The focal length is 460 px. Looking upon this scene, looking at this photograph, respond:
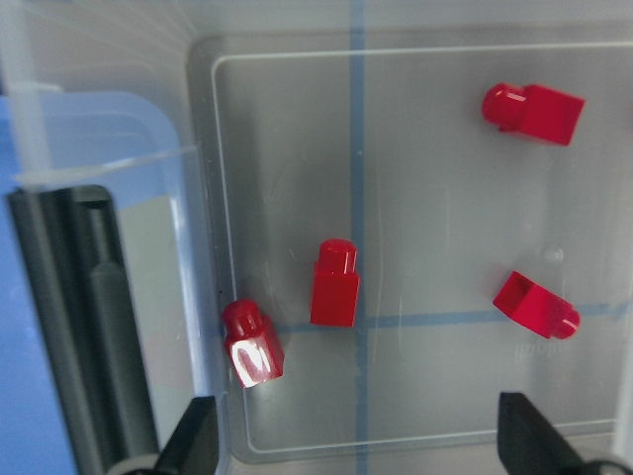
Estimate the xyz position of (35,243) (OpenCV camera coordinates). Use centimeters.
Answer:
(-9.5, 0.2, 15.4)

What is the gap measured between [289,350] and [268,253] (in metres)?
0.079

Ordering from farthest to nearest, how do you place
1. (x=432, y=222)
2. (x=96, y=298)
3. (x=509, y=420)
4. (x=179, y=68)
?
1. (x=432, y=222)
2. (x=179, y=68)
3. (x=96, y=298)
4. (x=509, y=420)

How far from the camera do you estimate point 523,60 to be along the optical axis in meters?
0.318

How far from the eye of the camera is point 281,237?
33.4 centimetres

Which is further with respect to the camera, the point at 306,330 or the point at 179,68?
the point at 306,330

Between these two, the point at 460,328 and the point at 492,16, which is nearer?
the point at 492,16

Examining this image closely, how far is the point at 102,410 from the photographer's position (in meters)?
0.173

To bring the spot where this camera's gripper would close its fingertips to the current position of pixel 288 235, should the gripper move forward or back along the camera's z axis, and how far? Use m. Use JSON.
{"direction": "forward", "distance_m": 0.174}

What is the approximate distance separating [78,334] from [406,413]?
0.283 m

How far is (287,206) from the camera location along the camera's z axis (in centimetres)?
33.0

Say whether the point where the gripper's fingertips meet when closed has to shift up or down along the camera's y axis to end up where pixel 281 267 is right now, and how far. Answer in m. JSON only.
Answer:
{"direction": "up", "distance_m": 0.037}

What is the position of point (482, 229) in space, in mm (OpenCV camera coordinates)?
(122, -8, 342)

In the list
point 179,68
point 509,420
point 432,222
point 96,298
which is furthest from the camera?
point 432,222

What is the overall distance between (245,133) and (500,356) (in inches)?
10.35

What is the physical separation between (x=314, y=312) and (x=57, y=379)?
0.170m

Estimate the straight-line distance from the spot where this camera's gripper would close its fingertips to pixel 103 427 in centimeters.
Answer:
9.7

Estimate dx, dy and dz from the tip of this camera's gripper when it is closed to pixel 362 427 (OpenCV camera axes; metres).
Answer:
(0.023, 0.095, 0.213)

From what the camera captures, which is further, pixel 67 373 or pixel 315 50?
pixel 315 50

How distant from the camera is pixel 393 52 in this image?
312 mm

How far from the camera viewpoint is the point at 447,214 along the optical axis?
33.8 cm

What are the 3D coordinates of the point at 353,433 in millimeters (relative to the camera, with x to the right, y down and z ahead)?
(28, 159, 374)

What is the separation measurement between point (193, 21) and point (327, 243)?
17.2 centimetres

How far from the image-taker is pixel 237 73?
1.008ft

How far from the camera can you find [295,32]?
1.002 ft

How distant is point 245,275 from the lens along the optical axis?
339 mm

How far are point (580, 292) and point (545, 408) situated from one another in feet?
0.335
